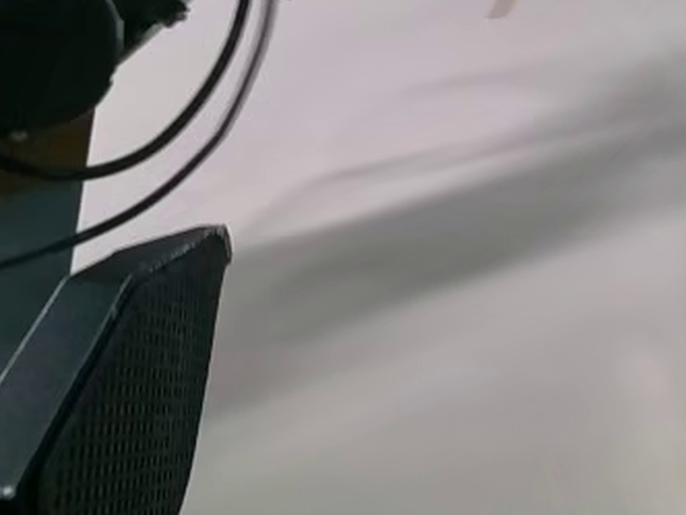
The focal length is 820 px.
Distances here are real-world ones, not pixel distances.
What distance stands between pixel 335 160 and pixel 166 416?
15.41 inches

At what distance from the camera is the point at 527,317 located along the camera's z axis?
1.221 ft

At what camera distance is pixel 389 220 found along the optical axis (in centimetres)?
42.5

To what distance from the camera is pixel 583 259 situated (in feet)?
1.31

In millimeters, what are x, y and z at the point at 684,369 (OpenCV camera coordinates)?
(148, 48, 348)

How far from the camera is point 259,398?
1.114ft

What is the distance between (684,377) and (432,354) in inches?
4.25

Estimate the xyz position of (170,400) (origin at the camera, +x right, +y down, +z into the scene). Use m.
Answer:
(-0.017, 0.014, 0.083)

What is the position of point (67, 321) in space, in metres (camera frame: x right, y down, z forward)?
(-0.024, 0.005, 0.073)

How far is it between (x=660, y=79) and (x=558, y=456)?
1.042ft

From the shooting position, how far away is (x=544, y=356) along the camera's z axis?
0.35 meters

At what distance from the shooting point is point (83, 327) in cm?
7.1

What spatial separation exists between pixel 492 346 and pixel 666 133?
21.2 centimetres

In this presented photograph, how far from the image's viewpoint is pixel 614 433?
324mm

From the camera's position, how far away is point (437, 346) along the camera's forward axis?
1.184 feet

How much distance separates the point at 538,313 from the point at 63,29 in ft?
0.77

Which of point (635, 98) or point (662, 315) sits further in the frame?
point (635, 98)

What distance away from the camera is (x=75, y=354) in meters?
0.07

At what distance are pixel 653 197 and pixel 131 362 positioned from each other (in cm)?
41.1
